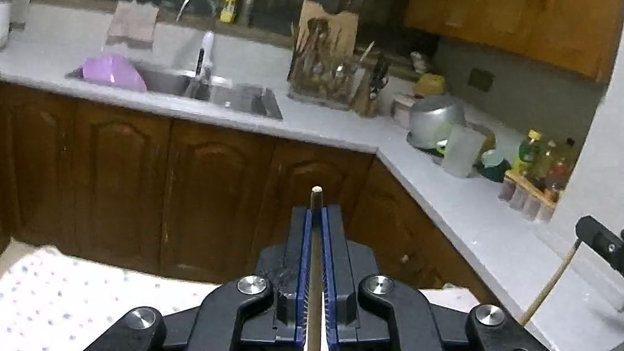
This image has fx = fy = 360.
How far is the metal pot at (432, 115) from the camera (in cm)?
141.7
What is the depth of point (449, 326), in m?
0.07
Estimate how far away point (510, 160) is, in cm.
128.9
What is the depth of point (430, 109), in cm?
131.5
